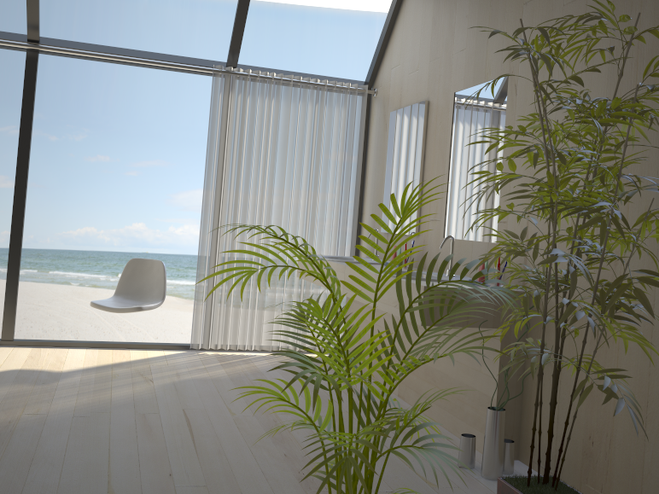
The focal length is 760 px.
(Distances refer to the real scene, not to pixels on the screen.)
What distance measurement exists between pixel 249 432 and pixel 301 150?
2.60 m

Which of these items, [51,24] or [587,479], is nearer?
[587,479]

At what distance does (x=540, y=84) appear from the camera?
7.20 ft

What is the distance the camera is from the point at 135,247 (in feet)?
50.8

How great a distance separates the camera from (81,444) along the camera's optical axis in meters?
3.29

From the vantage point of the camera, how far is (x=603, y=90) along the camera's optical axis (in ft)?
9.86

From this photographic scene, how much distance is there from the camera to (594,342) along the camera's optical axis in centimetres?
299

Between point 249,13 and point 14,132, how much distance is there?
523cm

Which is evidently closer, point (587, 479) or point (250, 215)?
point (587, 479)

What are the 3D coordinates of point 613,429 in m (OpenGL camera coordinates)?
(1.07, -0.69, -2.85)

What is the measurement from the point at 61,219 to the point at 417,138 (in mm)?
11770

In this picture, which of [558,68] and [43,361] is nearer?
[558,68]

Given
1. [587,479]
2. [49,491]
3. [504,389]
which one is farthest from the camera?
[504,389]

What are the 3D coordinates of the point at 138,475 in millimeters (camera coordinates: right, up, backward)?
(-727, -871, -2962)

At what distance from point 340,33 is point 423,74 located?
1136 centimetres

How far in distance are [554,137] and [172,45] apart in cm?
1419

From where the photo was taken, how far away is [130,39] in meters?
15.2

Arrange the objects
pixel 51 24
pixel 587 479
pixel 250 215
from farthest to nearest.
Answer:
pixel 51 24 > pixel 250 215 > pixel 587 479

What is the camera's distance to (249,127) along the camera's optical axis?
5.59 m

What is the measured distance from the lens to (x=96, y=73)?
49.5 ft

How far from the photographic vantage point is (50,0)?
48.4 feet

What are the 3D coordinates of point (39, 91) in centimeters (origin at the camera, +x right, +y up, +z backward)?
(-564, 303, -1477)

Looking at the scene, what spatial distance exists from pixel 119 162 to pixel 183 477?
13.1 m
